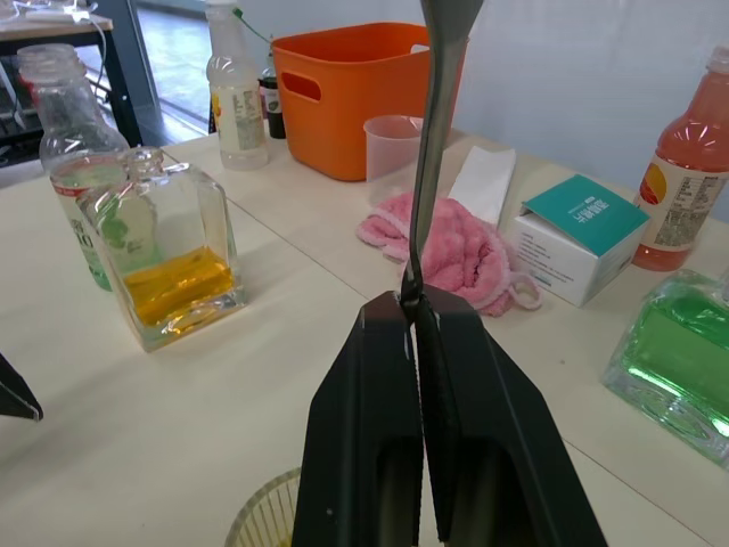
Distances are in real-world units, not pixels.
Based on this photo, what's the distance between pixel (x=285, y=456) and pixel (x=92, y=501)?
Answer: ~109 mm
Estimate the distance from the camera to pixel (x=27, y=522).
Answer: ~242 mm
Under 600 mm from the camera, pixel (x=508, y=280)? Answer yes or no.
Answer: yes
From this vantage point, how far off is pixel (x=92, y=501)?
Answer: ~251 mm
Range to pixel (x=128, y=402)?
Answer: ~304 mm
Given pixel (x=655, y=30) and pixel (x=285, y=456), return the one farther from the camera.
Answer: pixel (x=655, y=30)
